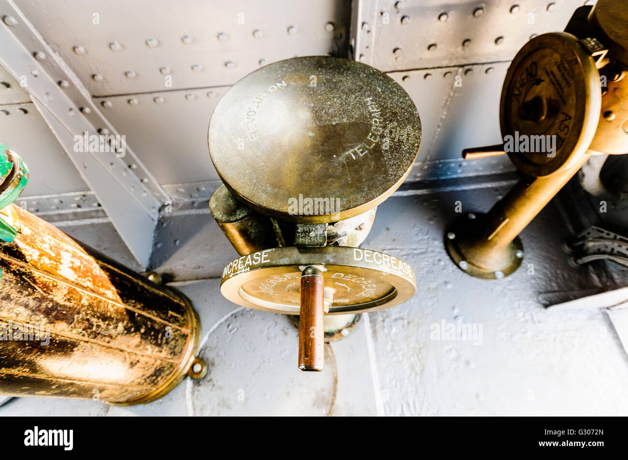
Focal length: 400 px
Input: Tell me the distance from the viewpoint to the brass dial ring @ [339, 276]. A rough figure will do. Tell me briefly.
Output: Roughly 60 cm from the viewpoint.
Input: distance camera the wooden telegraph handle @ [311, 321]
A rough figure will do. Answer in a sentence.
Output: The depth is 52 cm.
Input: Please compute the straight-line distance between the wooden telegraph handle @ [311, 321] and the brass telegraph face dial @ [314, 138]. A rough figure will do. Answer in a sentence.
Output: I get 25 cm.
